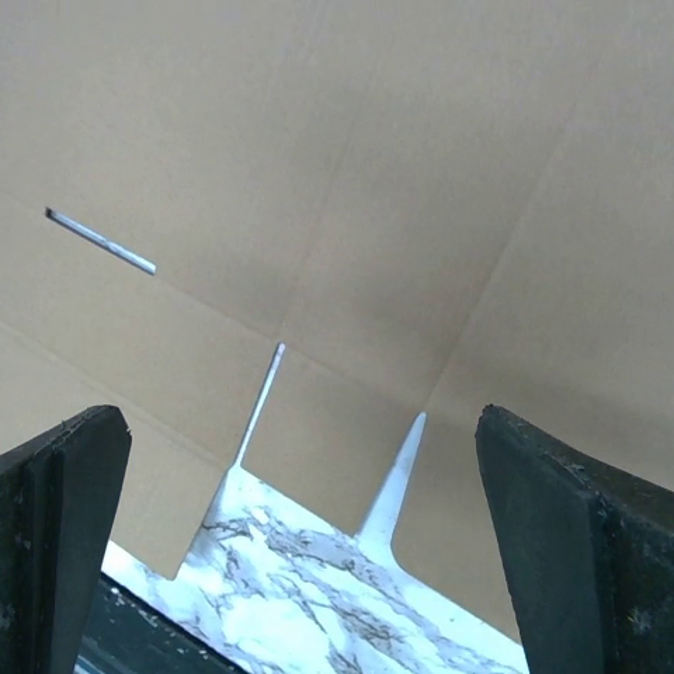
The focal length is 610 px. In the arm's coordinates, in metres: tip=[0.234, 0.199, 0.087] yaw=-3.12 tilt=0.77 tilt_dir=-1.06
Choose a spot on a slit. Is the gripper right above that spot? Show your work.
Slit: pixel (132, 259)
Spot straight below the gripper: (394, 353)
Offset right in the image ≈ -0.113 m
Offset up in the image ≈ 0.030 m
Image right, in the arm's axes = (cos(yaw), sin(yaw)) = (cos(-3.12), sin(-3.12)) = (-1.000, -0.022)
Image up, in the arm's axes = (-sin(yaw), cos(yaw)) = (0.022, -1.000)
Move = offset right × image right + offset up × image up = -0.113 × (-1.000, -0.022) + 0.030 × (0.022, -1.000) = (0.114, -0.028) m
New position = tip + move = (0.234, 0.199) + (0.114, -0.028) = (0.348, 0.171) m
Length of the move = √(0.114² + (-0.028)²) = 0.117 m
Lined up (within 0.02 m)? 0.117 ≥ 0.02, so no
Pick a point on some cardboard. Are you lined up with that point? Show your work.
Cardboard: pixel (546, 209)
Spot straight below the gripper: (394, 353)
Offset right in the image ≈ 0.048 m
Offset up in the image ≈ 0.049 m
Image right, in the arm's axes = (cos(yaw), sin(yaw)) = (cos(-3.12), sin(-3.12)) = (-1.000, -0.022)
Image up, in the arm's axes = (-sin(yaw), cos(yaw)) = (0.022, -1.000)
Move = offset right × image right + offset up × image up = 0.048 × (-1.000, -0.022) + 0.049 × (0.022, -1.000) = (-0.047, -0.050) m
New position = tip + move = (0.234, 0.199) + (-0.047, -0.050) = (0.187, 0.149) m
Length of the move = √((-0.047)² + (-0.050)²) = 0.069 m
Lined up (within 0.02 m)? 0.069 ≥ 0.02, so no
